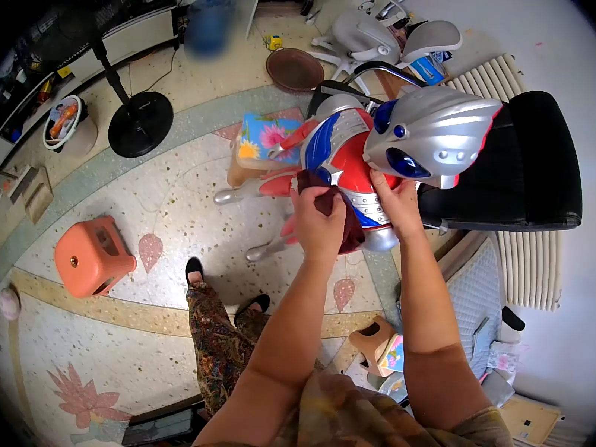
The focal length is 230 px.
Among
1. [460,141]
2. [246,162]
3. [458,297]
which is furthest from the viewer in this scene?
[458,297]

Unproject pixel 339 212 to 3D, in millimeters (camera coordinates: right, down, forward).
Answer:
(59, -15, 323)

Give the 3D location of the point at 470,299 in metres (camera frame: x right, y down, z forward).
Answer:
(1.070, 0.464, 1.068)

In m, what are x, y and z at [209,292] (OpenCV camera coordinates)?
(-0.365, 0.278, 0.861)

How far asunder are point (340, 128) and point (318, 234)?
17.5 cm

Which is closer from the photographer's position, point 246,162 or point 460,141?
point 460,141

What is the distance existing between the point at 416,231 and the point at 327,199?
13.8cm

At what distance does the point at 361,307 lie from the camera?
1.305 m

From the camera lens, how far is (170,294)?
945mm

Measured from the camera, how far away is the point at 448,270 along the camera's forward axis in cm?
112.7

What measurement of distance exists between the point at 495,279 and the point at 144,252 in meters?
2.235

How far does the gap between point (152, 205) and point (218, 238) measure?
1.243ft

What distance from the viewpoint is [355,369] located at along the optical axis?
1260mm

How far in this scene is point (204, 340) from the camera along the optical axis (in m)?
0.524

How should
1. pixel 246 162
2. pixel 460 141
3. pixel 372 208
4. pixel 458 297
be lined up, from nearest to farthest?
pixel 460 141
pixel 372 208
pixel 246 162
pixel 458 297

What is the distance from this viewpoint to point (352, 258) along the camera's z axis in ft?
4.075

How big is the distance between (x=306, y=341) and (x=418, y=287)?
6.46 inches

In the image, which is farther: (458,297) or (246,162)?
(458,297)

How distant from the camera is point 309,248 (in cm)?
31.4

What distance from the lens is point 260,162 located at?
867 mm

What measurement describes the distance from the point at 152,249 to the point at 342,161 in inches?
39.11

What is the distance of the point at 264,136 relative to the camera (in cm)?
87.0
